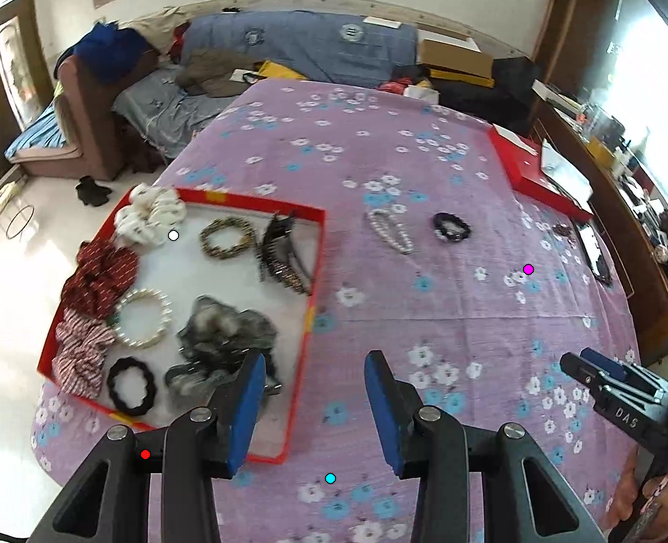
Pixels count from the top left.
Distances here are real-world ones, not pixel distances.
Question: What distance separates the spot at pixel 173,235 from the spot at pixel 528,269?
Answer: 486 millimeters

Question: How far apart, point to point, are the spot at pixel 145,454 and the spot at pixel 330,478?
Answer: 194 millimeters

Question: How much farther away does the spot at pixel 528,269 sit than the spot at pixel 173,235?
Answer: 63 millimeters

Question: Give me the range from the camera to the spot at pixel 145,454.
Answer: 57 millimeters

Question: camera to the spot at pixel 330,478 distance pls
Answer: 199 millimeters

